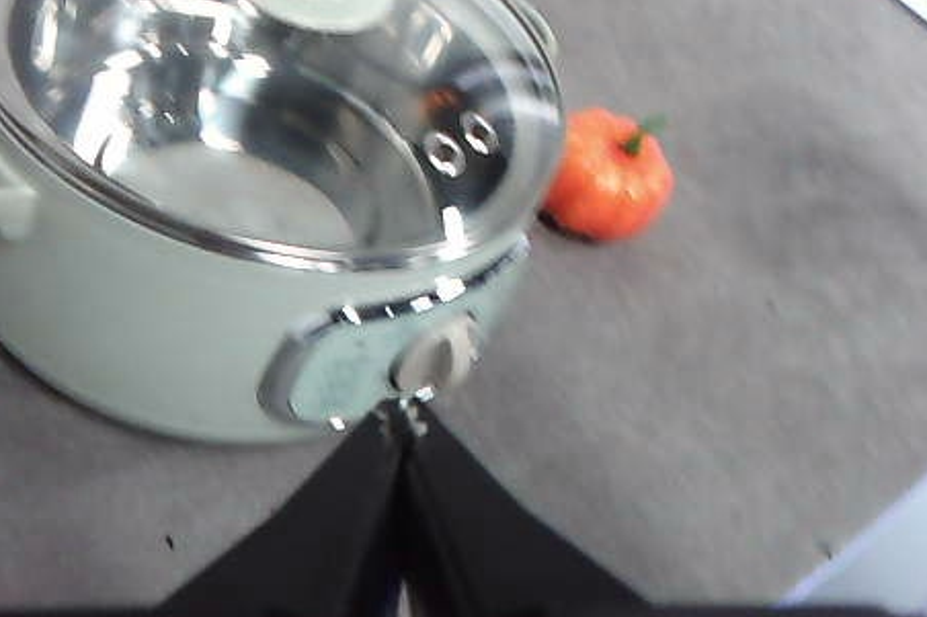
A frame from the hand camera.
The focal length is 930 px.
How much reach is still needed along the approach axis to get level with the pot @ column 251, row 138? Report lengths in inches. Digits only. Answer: 14.5
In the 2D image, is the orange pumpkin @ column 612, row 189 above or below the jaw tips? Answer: above
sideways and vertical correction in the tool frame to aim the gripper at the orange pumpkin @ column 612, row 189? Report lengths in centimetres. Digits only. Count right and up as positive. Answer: (11.9, -8.5)
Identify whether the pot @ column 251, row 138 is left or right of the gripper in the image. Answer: left
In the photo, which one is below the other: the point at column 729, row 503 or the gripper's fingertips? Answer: the point at column 729, row 503
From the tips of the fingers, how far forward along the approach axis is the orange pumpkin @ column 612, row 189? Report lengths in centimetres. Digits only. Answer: 38.7
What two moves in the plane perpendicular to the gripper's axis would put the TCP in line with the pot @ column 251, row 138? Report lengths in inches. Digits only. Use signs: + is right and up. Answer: (-3.1, -2.0)
